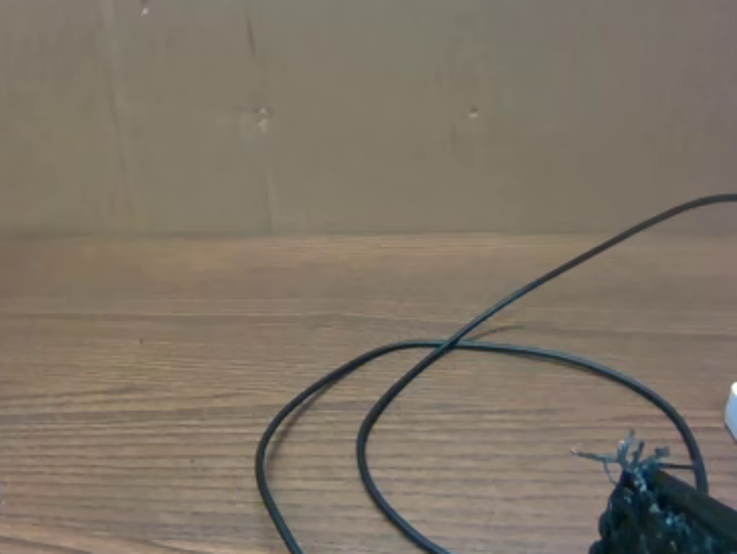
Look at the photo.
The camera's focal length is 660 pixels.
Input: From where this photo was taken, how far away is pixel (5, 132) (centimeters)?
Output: ~63.8cm
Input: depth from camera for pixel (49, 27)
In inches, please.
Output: ~23.1in
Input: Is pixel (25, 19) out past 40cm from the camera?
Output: Yes
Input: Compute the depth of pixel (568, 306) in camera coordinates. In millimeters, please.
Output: ~509mm
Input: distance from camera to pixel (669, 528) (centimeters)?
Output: ~8.6cm
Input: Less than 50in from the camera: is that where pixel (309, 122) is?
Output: Yes
